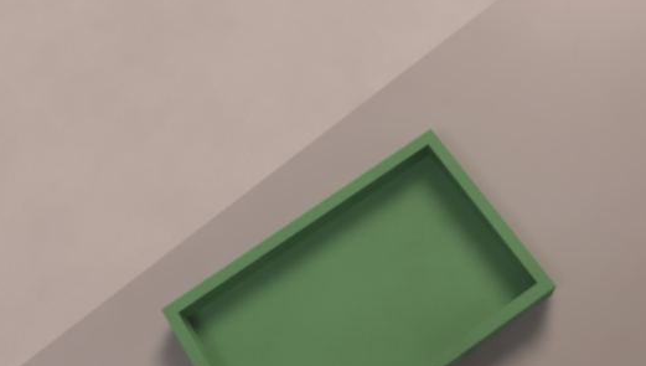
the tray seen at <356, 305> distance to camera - 9.8in
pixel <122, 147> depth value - 11.1in
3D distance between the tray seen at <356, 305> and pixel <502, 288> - 1.7in
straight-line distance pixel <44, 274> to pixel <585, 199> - 6.6in
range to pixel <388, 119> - 10.7in
